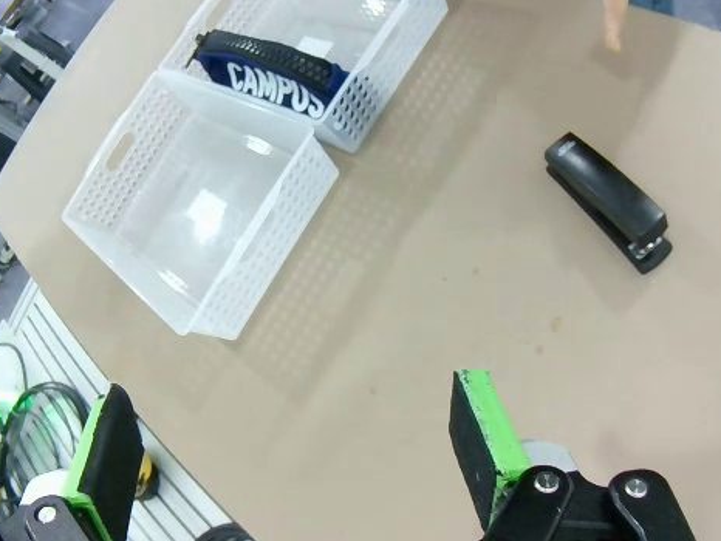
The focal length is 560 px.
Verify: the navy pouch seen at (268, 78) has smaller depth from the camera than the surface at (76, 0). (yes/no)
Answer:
Yes
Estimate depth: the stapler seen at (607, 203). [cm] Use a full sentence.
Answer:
The camera sees the stapler seen at (607, 203) at a depth of 35.9 centimetres.
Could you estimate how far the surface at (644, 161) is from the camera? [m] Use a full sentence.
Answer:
Looking through the camera, the surface at (644, 161) is about 0.407 metres away.
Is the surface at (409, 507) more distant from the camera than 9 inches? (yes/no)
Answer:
Yes
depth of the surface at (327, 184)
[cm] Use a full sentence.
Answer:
The depth of the surface at (327, 184) is 52.3 centimetres.
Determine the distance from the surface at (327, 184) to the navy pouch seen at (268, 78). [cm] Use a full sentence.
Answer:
The distance separating the surface at (327, 184) and the navy pouch seen at (268, 78) is roughly 13.1 centimetres.
